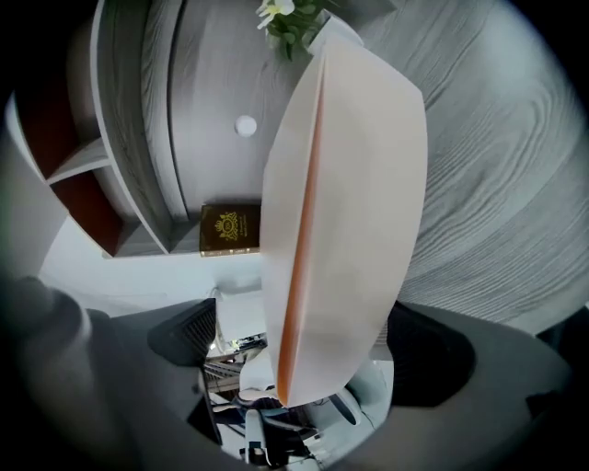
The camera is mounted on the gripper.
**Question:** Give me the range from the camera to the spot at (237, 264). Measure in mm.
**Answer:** Roughly 881 millimetres from the viewpoint.

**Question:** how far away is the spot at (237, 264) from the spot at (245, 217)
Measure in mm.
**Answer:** Around 574 millimetres.

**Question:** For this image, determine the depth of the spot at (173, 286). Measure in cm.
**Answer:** The camera is 90.0 centimetres from the spot at (173, 286).

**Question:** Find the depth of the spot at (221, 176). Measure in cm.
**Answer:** The camera is 33.0 centimetres from the spot at (221, 176).

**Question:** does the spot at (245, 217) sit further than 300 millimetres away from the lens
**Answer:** yes

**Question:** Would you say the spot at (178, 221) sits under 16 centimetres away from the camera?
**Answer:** no

